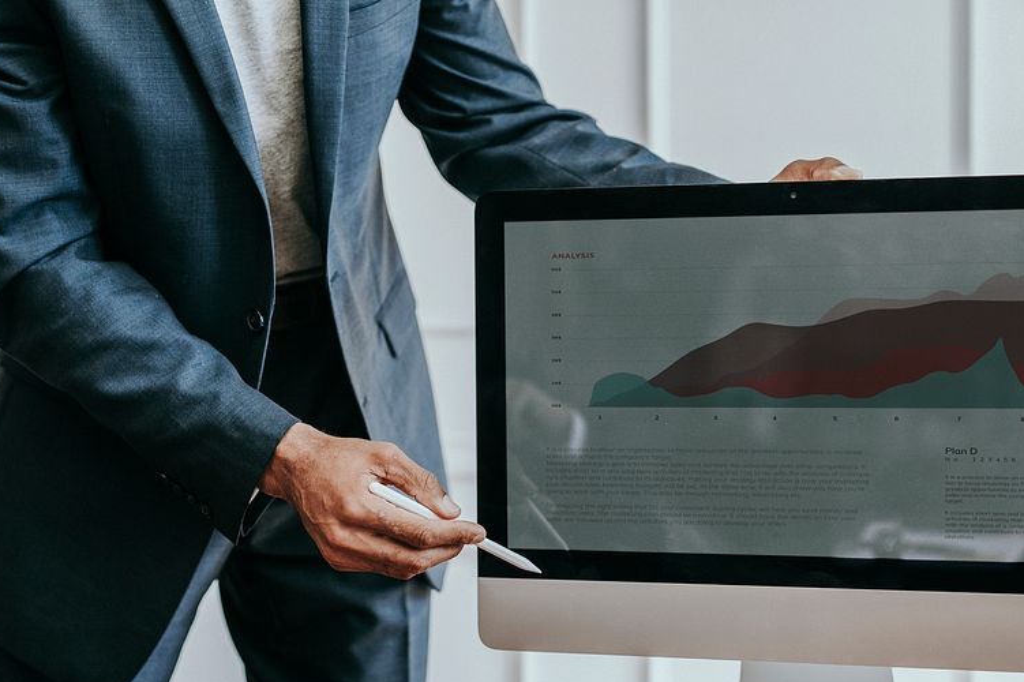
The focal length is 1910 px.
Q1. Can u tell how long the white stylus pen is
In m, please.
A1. 0.17

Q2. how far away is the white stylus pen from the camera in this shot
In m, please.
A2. 1.71

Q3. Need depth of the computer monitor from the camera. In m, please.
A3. 1.69

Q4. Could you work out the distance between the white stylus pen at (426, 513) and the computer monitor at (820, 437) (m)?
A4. 0.36

